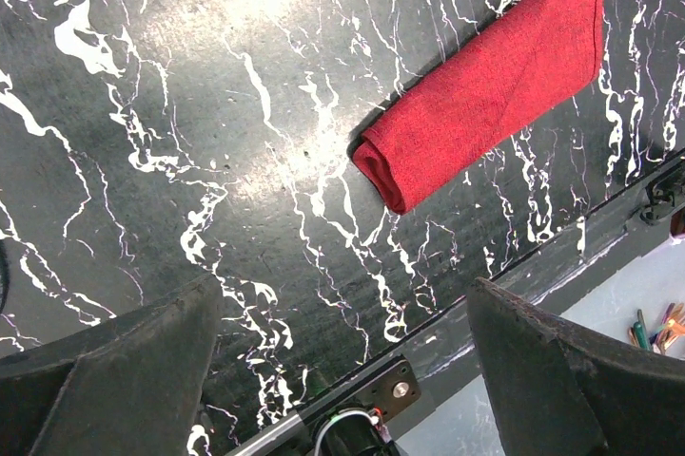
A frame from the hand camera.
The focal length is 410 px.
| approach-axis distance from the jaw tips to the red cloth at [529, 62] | 26cm |
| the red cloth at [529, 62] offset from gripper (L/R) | 16cm right |
